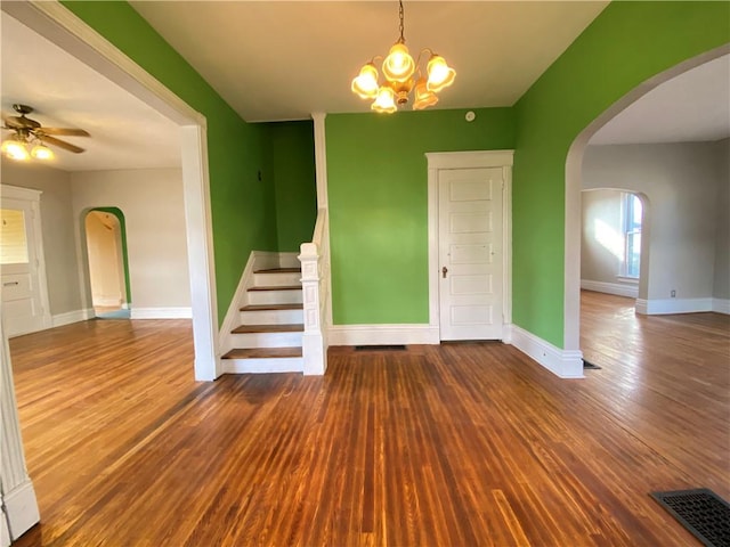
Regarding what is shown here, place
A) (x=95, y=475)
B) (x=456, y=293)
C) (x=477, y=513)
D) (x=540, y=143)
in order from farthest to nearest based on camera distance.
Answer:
(x=456, y=293) → (x=540, y=143) → (x=95, y=475) → (x=477, y=513)

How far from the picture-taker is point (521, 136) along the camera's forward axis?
3.51 meters

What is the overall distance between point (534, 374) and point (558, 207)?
5.22ft

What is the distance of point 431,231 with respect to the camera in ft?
12.5

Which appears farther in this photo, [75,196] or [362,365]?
[75,196]

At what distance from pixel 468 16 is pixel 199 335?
3.48 m

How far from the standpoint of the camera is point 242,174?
3752 millimetres

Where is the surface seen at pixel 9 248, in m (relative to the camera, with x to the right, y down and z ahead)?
(-5.66, -0.39, 4.82)

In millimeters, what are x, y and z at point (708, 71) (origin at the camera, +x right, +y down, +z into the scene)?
(3163, -1862, 2787)

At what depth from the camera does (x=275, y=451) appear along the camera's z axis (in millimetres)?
1872

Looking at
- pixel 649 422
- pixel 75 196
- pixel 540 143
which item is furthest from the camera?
pixel 75 196

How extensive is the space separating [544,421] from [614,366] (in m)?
1.55

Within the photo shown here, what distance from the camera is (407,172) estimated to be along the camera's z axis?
3779 millimetres

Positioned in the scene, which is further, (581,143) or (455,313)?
(455,313)

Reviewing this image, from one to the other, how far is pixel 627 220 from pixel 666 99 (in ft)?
15.6

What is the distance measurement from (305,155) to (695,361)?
5.41m

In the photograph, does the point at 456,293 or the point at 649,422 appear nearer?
the point at 649,422

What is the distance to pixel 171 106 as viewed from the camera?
2.45 metres

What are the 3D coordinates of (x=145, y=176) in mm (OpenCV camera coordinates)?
(-4220, -1874, 5824)

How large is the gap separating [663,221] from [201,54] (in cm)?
700

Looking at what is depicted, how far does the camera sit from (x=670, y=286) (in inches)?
205

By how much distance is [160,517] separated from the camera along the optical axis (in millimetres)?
1420

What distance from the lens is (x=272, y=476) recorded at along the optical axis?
65.2 inches
